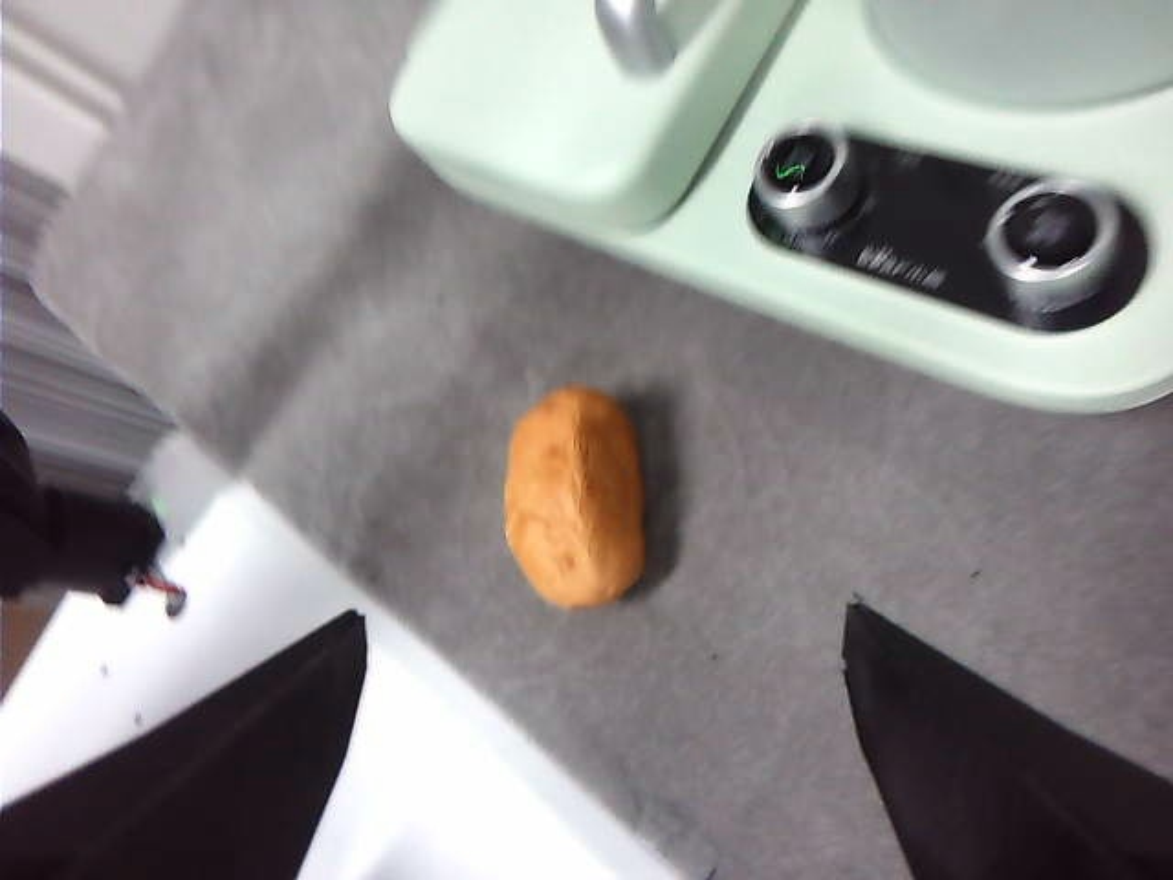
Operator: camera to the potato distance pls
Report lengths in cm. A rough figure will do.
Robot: 33
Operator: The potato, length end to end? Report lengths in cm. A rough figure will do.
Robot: 9
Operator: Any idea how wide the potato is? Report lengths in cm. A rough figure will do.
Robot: 6
